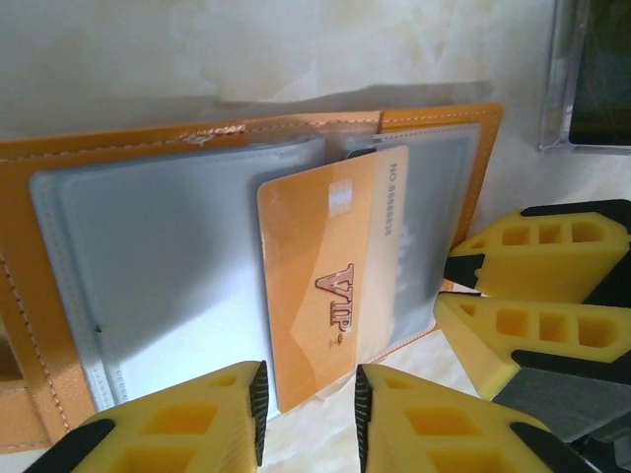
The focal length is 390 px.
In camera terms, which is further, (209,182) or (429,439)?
(209,182)

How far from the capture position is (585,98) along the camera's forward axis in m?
0.157

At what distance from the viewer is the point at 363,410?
84mm

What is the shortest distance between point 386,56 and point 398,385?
3.63 inches

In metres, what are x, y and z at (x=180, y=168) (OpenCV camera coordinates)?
(-0.029, -0.016, 0.086)

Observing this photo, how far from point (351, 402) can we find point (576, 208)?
127 mm

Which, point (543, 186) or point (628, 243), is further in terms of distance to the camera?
point (543, 186)

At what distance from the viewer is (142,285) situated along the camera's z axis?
0.091 m

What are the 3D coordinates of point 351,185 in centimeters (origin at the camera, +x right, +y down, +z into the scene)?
(1.2, -1.6, 11.3)

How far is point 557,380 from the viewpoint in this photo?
11.6 cm

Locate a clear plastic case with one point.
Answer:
(592, 79)

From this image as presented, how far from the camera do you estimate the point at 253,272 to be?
107 millimetres

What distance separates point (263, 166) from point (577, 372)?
107mm

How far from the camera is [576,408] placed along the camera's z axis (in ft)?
0.404

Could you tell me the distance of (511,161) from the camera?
170mm

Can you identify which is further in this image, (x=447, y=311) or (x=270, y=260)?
(x=447, y=311)

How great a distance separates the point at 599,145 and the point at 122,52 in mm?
182

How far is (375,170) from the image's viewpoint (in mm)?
117
